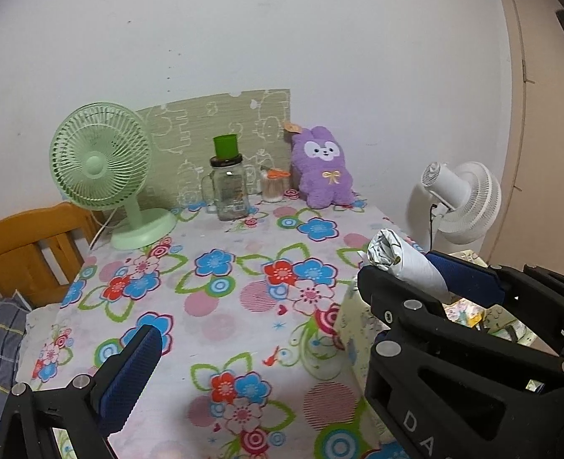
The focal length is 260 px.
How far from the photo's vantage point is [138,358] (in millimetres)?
78

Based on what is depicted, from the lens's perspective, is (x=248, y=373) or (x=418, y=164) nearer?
(x=248, y=373)

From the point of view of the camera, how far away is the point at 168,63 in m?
0.487

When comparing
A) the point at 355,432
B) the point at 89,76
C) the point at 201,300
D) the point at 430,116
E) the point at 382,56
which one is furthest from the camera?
the point at 430,116

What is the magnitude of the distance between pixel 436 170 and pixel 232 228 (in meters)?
0.605

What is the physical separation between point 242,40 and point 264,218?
17.73 inches

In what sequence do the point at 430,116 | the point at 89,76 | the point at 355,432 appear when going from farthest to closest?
1. the point at 430,116
2. the point at 89,76
3. the point at 355,432

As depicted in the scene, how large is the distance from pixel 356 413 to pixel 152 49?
0.775 m

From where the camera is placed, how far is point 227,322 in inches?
12.69

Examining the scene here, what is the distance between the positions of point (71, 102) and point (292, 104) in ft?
1.927

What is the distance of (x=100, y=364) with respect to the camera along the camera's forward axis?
0.247 metres

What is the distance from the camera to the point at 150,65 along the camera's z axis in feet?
1.552

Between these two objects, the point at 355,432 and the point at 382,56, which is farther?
the point at 382,56

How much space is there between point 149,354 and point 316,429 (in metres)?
0.200

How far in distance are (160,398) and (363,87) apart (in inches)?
31.95

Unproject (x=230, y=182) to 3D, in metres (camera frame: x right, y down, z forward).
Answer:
(-0.108, -0.100, 0.531)

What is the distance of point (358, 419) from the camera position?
0.200 m

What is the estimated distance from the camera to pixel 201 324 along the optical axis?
0.319 m

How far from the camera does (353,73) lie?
606 millimetres

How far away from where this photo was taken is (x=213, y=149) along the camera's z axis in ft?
2.045

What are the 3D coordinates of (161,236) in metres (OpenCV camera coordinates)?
(-0.266, 0.012, 0.526)

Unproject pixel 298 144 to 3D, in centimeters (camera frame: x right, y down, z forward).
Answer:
(4.3, -21.0, 61.6)

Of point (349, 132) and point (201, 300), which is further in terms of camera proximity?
point (349, 132)
